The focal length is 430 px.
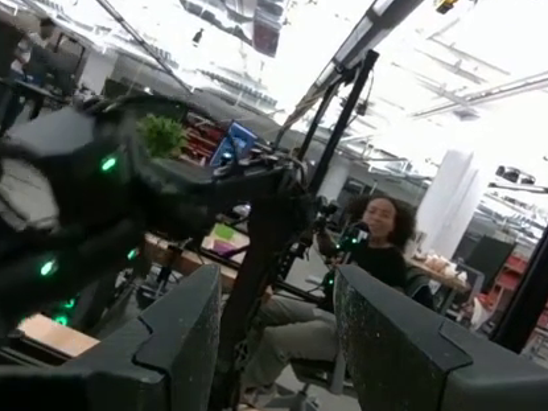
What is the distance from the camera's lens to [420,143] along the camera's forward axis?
529.2 centimetres

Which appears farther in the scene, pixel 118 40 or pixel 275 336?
pixel 118 40

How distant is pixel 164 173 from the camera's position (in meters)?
0.34

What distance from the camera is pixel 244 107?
5.43 metres

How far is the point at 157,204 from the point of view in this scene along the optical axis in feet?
1.08

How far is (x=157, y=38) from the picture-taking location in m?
5.23

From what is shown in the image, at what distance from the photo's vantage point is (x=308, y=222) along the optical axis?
0.57 m

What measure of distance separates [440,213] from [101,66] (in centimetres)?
440.6

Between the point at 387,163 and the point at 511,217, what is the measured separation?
1487 mm

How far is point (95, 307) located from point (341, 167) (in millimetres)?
3983

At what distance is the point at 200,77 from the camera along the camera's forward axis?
5343 mm

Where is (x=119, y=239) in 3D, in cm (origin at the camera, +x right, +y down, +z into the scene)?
(-11.4, 2.5, 30.6)

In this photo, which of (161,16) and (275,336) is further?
(161,16)

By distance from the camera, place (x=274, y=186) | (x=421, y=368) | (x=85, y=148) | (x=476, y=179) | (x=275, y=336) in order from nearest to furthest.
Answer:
(x=421, y=368) → (x=85, y=148) → (x=274, y=186) → (x=275, y=336) → (x=476, y=179)

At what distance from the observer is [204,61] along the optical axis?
17.427 ft

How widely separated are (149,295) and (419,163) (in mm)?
3848

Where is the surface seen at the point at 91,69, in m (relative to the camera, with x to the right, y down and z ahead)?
(-2.295, -1.709, 5.215)

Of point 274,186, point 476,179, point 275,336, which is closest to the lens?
point 274,186

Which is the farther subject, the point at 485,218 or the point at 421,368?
the point at 485,218

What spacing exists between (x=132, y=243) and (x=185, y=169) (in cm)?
9.8

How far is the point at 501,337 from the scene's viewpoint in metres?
0.65

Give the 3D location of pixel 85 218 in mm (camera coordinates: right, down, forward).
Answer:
(-132, 9, 288)
